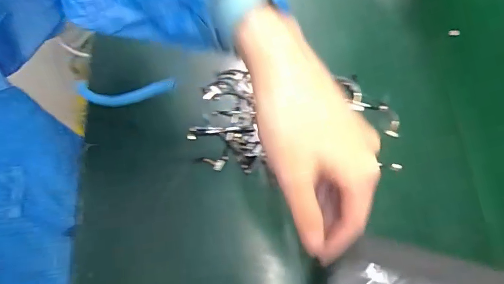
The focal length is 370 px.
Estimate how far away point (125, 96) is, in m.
0.361
